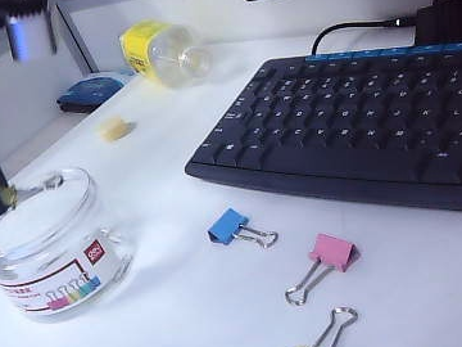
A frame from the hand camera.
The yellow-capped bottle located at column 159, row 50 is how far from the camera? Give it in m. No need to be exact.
about 0.64 m
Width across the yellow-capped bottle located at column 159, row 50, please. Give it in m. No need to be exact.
about 0.07 m
